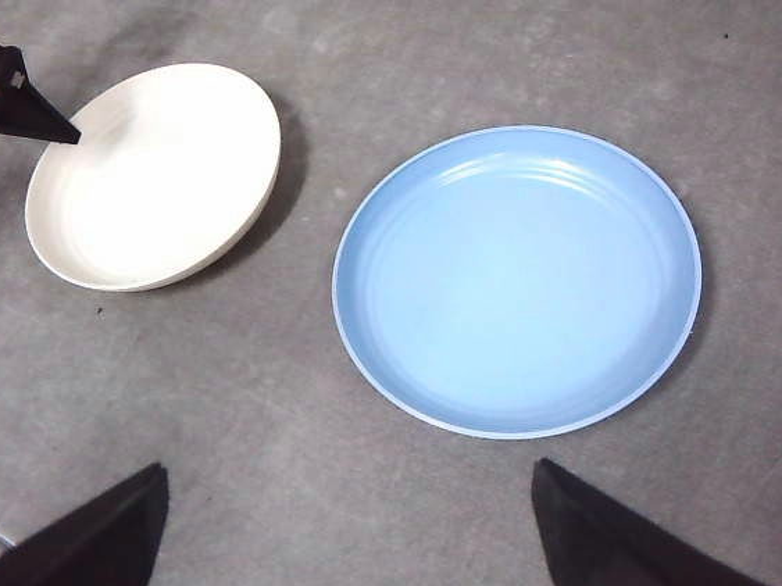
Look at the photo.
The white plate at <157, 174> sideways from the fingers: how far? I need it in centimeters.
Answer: Left: 14.4 centimeters.
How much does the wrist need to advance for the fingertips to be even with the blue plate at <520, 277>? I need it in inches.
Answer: 10.0 inches.
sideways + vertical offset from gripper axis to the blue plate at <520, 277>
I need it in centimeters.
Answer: Right: 10.0 centimeters, down: 3.2 centimeters.
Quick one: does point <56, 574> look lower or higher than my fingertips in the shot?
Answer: Lower.
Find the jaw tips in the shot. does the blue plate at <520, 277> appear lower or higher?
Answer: Higher.
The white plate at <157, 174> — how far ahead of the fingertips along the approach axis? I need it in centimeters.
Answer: 37.8 centimeters.
